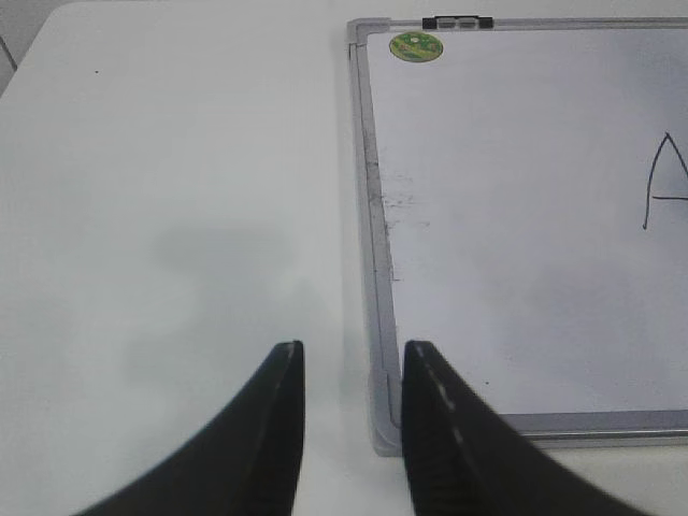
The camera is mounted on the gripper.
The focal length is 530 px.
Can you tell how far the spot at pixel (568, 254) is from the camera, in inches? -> 15.2 inches
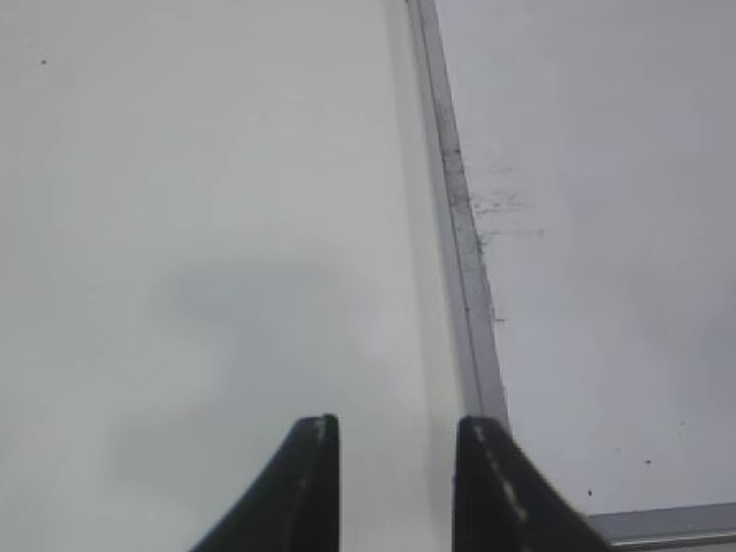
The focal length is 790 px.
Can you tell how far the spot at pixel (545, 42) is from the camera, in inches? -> 19.5 inches
